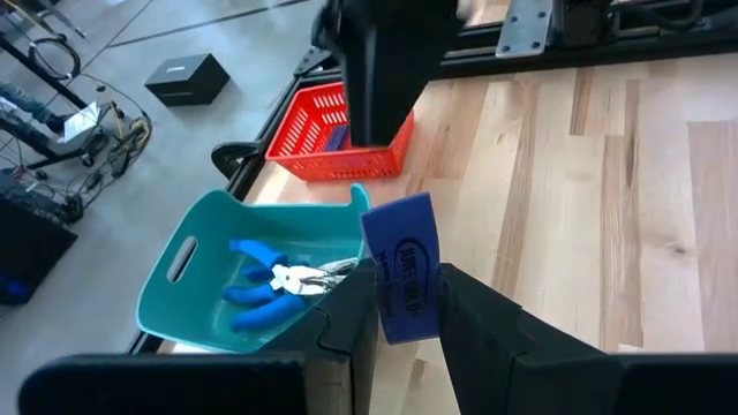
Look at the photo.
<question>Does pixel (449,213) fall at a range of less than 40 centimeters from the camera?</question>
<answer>Yes.</answer>
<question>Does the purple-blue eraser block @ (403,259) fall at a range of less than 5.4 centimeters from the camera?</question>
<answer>No.</answer>
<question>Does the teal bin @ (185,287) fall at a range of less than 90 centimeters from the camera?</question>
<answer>Yes.</answer>
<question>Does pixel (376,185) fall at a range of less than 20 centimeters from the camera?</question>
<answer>No.</answer>
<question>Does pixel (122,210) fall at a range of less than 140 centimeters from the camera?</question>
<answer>No.</answer>
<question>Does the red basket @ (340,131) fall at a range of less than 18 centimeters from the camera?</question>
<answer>No.</answer>
